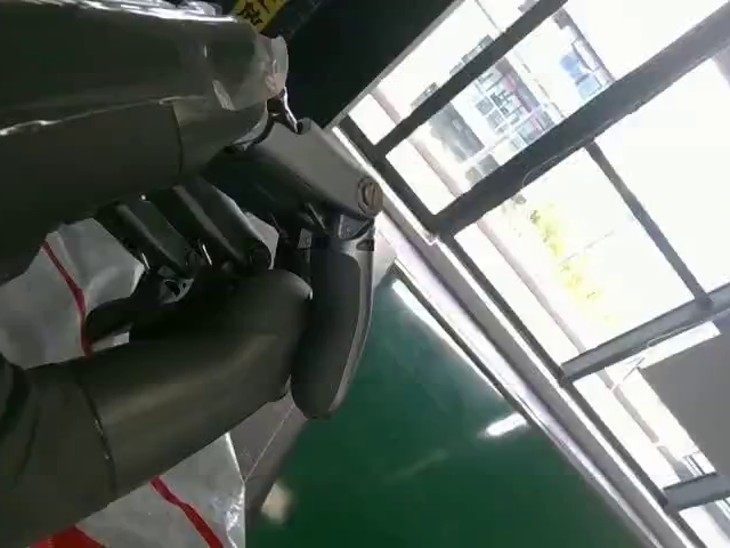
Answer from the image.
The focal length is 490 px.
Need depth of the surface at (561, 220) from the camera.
2.38 m

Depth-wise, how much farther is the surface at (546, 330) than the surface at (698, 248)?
0.35 m

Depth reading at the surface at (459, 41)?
2.27 m

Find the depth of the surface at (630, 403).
2.42 m

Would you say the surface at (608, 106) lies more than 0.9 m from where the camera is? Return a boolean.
True

